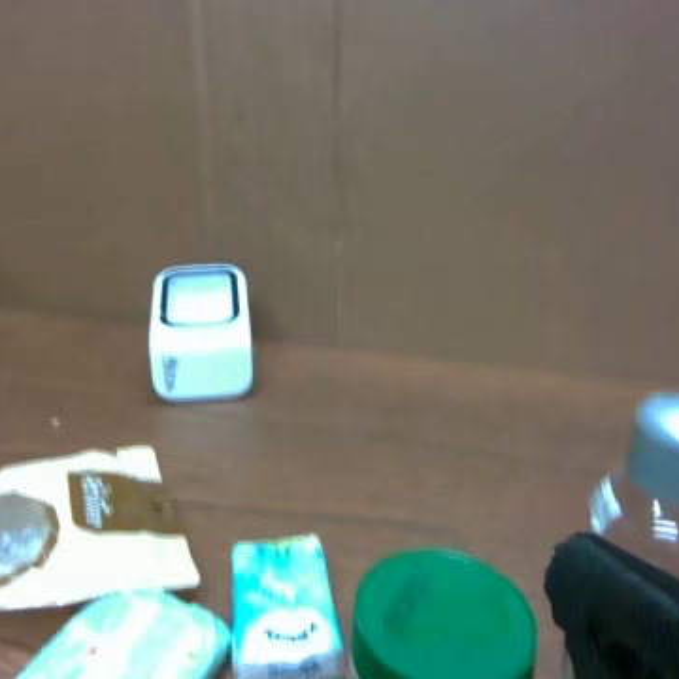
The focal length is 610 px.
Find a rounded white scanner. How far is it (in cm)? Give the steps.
Location: (202, 361)
Opposite edges: (150, 335), (250, 329)
Apparent size = √((250 - 150)² + (335 - 329)²) = 100 px
Physical size ≈ 8.7 cm
Distance from the camera = focal length · physical size / apparent size = 610 · 8.7 / 100 = 53.1 cm
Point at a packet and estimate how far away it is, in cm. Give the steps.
Location: (287, 619)
Opposite edges: (232, 606), (334, 606)
Apparent size = 334 - 232 = 102 px
Physical size ≈ 5.0 cm
Distance from the camera = focal length · physical size / apparent size = 610 · 5.0 / 102 = 29.9 cm
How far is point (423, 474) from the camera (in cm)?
43.7
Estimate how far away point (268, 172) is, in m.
0.602
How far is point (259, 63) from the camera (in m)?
0.566
